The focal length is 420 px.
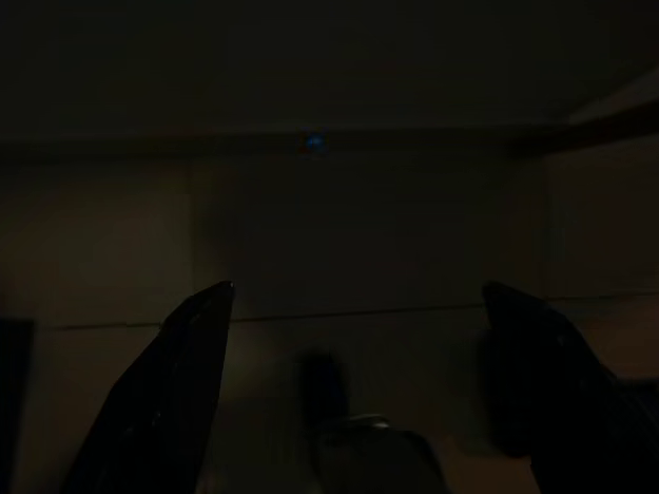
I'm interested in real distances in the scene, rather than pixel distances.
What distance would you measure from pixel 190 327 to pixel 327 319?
55.2 centimetres

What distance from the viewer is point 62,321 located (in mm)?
612

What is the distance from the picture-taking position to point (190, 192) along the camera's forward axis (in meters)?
0.625

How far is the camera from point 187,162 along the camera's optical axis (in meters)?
0.628

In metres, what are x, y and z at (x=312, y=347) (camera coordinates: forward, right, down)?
(0.622, -0.025, 0.148)

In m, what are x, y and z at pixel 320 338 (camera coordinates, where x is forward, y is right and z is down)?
(0.624, -0.014, 0.135)

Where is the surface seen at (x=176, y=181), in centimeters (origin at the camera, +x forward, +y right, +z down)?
(62.4, -22.7, -9.8)

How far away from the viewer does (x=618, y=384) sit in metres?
0.069

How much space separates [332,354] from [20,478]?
1.584 feet

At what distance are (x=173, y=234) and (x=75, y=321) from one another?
0.190 m

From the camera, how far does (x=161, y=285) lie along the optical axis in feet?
2.038

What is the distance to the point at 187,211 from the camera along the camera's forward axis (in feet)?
2.052

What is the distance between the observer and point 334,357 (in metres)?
0.625

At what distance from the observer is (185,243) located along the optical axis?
0.624 meters

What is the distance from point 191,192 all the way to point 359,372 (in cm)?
36.4

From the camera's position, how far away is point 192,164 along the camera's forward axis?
0.626m

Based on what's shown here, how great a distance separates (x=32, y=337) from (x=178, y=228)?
0.836ft
